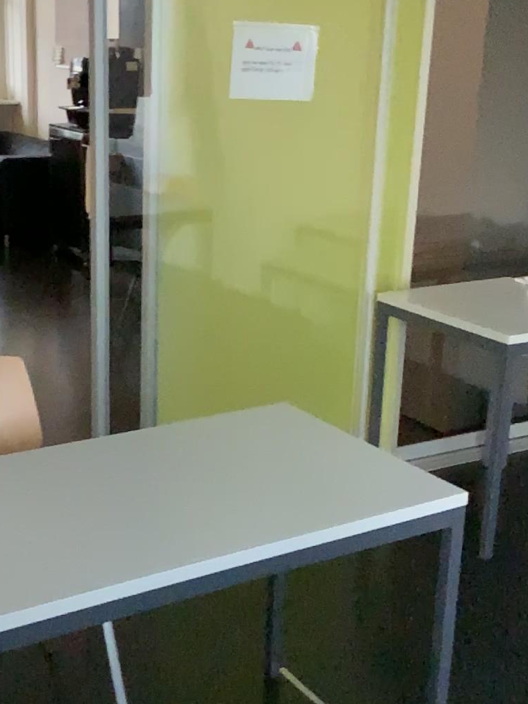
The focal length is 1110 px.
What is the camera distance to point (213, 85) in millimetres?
3372

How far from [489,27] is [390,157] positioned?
0.82m

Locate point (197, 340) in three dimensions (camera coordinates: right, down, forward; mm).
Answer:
(-215, -37, 3574)

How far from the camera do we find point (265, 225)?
11.8 feet

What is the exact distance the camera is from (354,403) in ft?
13.1

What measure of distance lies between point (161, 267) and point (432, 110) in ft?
4.85

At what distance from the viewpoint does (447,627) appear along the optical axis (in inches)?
90.9

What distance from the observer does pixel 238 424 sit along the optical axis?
8.22 feet

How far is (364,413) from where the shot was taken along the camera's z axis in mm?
4009

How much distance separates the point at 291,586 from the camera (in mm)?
3317

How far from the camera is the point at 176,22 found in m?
3.23

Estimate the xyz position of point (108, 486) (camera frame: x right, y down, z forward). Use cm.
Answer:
(-30, 26, 213)

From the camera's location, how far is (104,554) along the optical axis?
1.86 metres

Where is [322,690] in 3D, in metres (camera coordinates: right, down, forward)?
(0.14, 0.84, 2.77)
